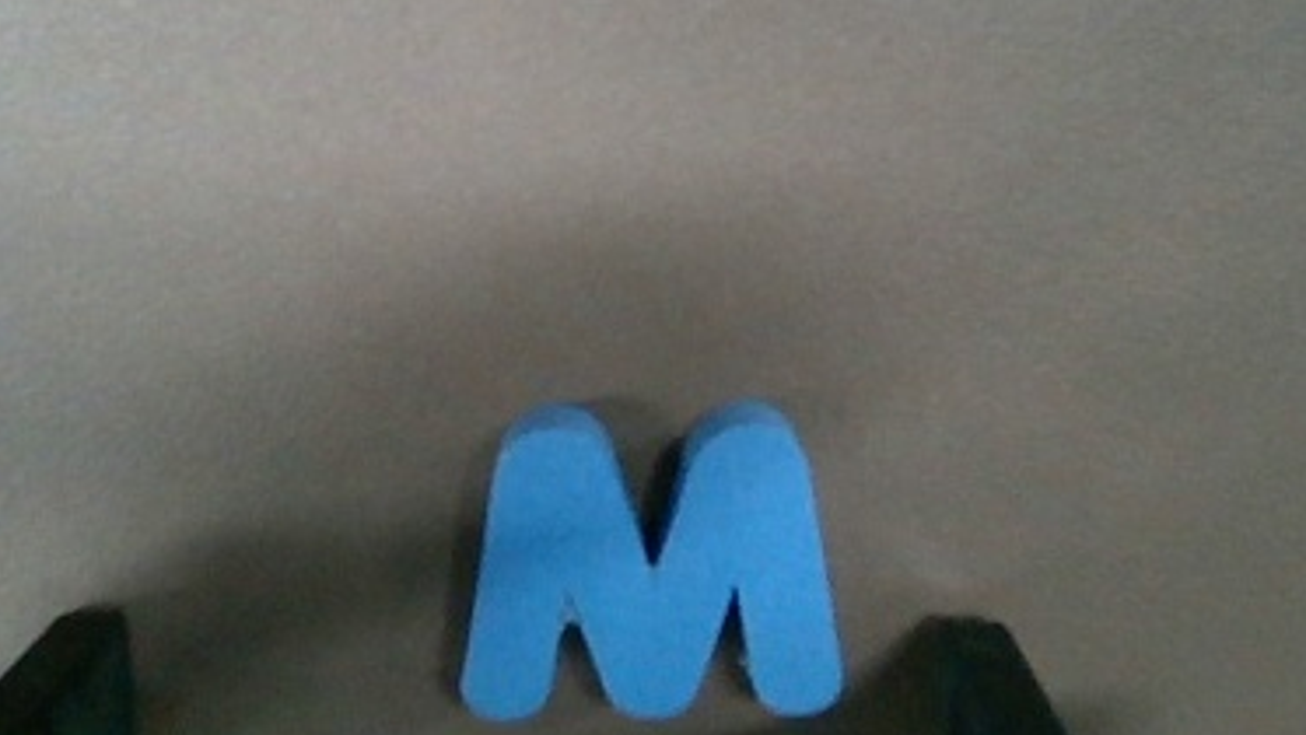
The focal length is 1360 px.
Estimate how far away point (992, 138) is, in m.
0.134
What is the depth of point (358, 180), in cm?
13.4
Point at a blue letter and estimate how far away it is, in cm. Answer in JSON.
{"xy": [561, 551], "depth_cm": 13.3}
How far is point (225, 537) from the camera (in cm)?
14.0
